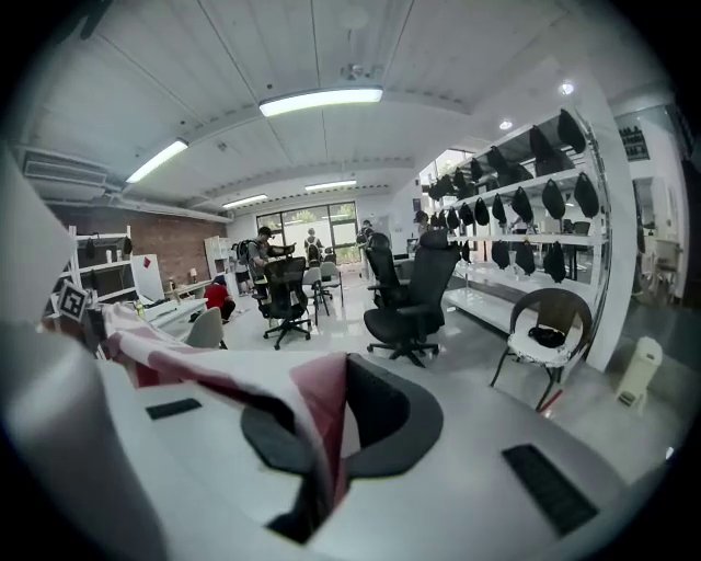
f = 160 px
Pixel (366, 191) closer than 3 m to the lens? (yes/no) No.
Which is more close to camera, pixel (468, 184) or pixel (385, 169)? pixel (468, 184)
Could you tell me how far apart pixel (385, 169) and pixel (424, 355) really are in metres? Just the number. 3.75
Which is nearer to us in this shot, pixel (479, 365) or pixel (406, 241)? pixel (479, 365)
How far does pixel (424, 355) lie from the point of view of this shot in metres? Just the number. 1.41
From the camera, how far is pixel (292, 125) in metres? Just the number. 1.81
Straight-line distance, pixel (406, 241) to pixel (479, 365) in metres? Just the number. 4.41
